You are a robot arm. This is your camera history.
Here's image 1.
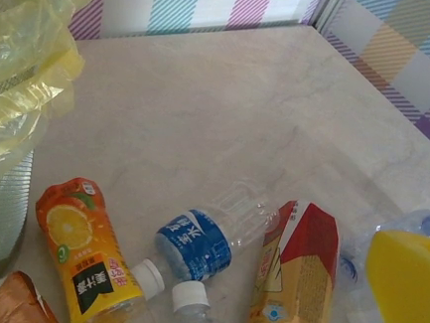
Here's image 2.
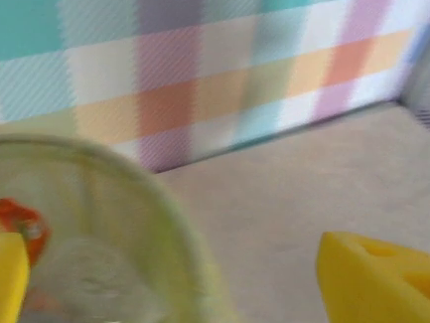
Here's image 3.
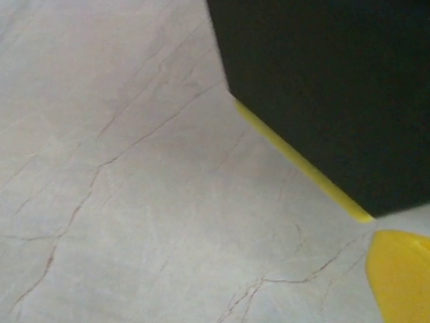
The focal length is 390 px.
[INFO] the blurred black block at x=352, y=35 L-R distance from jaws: 0.02 metres to the right
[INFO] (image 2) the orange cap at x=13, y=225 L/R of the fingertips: left
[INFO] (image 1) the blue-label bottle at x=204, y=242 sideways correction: 0.03 metres to the right
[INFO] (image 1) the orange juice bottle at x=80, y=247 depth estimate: 0.33 metres
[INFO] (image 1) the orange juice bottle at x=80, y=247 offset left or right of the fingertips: 0.07 metres to the left
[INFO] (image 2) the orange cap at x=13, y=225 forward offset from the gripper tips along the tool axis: 0.16 metres
